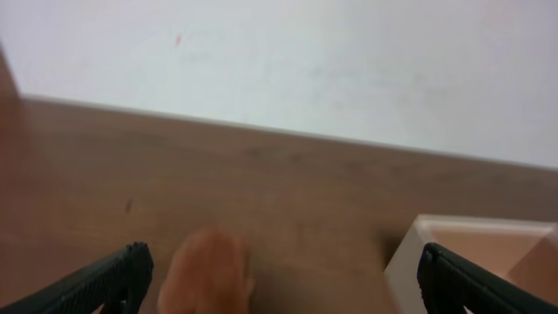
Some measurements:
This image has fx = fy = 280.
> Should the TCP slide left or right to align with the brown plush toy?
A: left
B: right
A
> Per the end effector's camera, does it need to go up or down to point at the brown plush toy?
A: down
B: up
A
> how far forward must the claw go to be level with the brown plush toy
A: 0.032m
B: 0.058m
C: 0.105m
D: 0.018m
C
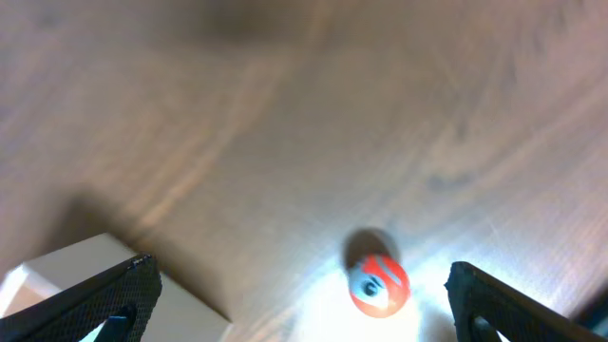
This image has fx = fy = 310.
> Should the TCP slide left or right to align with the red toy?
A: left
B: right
B
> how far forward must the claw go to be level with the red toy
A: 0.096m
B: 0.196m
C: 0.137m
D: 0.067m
C
